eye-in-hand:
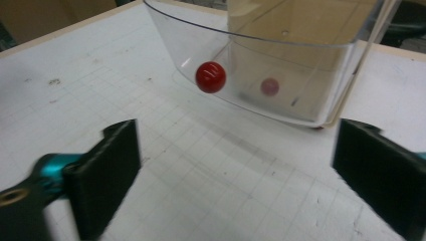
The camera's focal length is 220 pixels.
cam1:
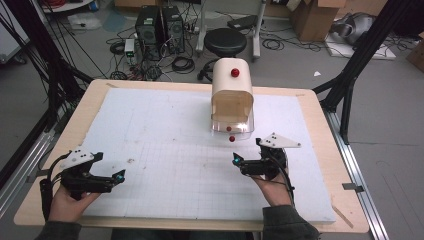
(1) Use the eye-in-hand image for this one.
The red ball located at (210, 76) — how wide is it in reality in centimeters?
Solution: 1.6 centimetres
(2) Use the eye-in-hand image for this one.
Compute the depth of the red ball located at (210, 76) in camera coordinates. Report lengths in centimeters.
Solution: 11.7 centimetres
